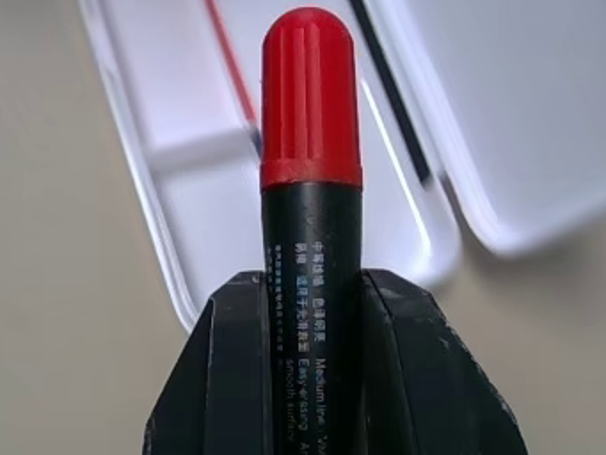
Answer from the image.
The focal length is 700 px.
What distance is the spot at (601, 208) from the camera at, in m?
0.177
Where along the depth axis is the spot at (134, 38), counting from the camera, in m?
0.223
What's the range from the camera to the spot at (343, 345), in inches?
4.3
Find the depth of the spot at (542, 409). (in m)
0.215
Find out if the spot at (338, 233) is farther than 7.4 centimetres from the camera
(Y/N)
Y
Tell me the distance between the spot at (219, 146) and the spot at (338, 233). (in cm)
11.2
